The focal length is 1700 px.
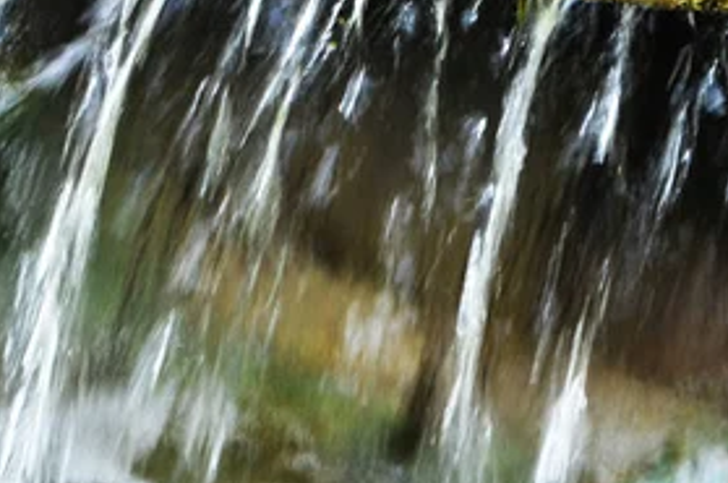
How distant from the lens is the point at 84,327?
4.73 m

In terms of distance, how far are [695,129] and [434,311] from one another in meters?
0.82

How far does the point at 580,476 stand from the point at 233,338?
107 centimetres

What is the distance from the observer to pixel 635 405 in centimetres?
407

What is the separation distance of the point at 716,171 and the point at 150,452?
1686mm

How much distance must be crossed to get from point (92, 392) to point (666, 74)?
1.78 meters

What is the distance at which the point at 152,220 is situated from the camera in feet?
15.5

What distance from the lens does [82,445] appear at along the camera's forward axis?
183 inches

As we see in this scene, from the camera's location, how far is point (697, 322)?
4.06 meters

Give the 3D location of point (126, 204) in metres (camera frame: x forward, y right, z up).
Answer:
(4.76, -0.66, 0.10)

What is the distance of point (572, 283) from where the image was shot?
422 cm

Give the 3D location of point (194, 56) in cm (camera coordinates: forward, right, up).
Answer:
(474, -47, 52)

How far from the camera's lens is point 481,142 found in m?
4.43

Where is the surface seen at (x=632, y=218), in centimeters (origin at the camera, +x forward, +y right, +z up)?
(420, 67, 6)

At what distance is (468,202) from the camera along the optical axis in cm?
443

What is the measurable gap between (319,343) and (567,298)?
27.5 inches

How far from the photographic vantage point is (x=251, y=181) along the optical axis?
466 centimetres

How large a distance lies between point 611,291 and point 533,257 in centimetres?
24
